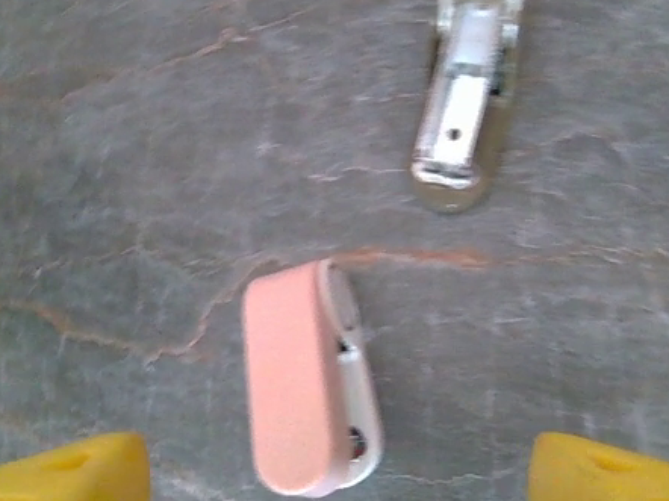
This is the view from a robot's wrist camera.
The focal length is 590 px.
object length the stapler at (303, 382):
6.0 centimetres.
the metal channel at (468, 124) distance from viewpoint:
17.6 centimetres.
